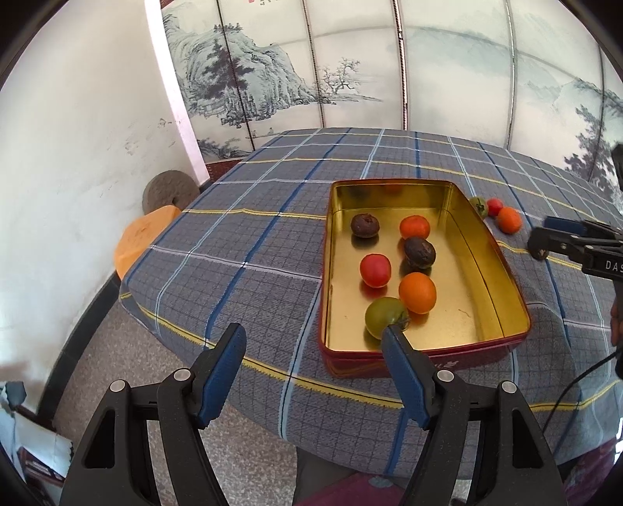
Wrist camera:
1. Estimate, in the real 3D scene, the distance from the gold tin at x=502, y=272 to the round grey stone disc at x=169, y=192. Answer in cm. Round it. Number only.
174
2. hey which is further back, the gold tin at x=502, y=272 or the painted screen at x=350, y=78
painted screen
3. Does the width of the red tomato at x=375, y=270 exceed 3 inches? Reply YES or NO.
NO
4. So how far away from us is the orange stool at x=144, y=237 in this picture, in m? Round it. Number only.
0.71
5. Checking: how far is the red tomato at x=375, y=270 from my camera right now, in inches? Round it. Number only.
9
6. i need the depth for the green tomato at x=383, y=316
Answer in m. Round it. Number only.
0.18
